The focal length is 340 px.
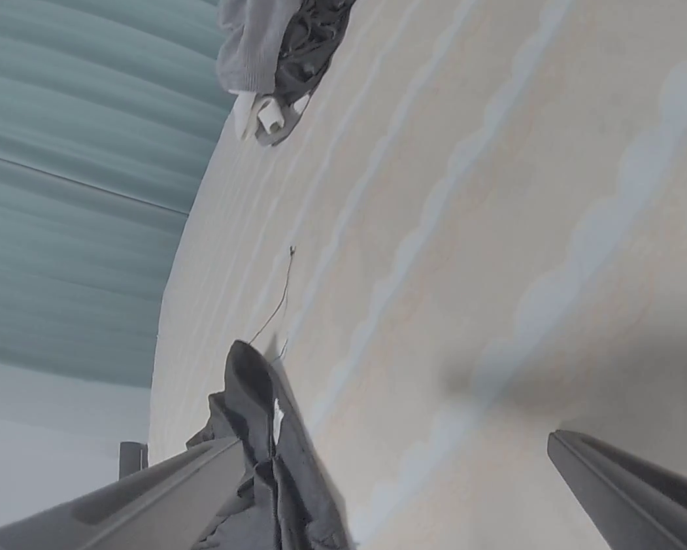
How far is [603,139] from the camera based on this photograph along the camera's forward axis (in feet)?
0.300

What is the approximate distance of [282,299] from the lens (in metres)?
0.294

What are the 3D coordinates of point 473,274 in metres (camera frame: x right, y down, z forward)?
(0.052, 0.000, 0.130)

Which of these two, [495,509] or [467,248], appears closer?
[495,509]

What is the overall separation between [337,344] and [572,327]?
5.51 inches

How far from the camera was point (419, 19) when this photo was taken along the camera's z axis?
8.43 inches

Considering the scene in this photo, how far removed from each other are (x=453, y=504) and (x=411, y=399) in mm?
48

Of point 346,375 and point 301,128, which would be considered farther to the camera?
point 301,128

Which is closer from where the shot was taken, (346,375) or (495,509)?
(495,509)

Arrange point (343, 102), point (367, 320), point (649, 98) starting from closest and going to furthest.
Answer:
point (649, 98) → point (367, 320) → point (343, 102)

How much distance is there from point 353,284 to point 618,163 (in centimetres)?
15.2

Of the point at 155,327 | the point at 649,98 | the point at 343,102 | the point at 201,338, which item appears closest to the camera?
the point at 649,98

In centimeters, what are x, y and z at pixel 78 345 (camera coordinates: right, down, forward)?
(-187.5, 48.8, 206.4)

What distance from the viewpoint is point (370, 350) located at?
6.97 inches

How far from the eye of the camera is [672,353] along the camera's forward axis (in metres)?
0.064

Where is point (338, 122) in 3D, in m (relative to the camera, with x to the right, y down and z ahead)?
(-0.006, -0.133, 0.284)

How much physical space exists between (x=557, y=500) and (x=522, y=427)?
27mm

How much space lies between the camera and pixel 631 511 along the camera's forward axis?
0.142 feet

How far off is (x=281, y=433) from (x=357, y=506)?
98 millimetres

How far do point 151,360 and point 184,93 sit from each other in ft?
6.172

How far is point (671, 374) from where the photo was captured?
0.208 ft

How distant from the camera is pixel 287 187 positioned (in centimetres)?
35.1

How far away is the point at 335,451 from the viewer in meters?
0.184
